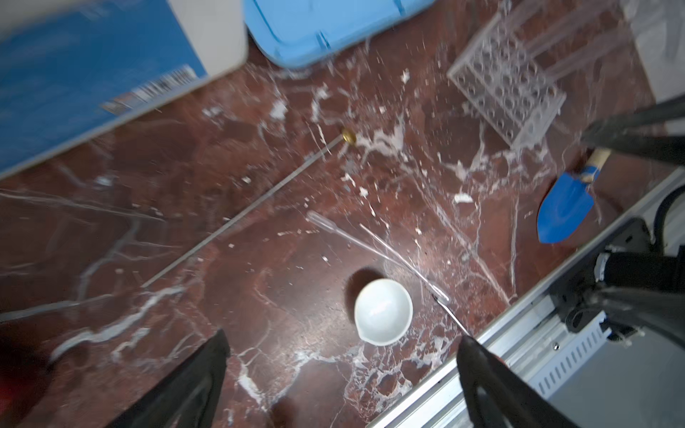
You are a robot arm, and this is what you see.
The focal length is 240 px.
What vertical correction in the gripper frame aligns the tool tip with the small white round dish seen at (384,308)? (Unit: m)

0.119 m down.

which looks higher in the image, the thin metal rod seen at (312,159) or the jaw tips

The thin metal rod seen at (312,159).

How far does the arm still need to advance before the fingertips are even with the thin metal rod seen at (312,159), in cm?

Approx. 20.1 cm.

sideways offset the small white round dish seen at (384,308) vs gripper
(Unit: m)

0.050 m to the right.

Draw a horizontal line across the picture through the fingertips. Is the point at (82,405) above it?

No.

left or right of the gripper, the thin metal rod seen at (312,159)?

Left.

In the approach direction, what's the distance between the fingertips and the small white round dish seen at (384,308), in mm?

Approx. 132 mm.

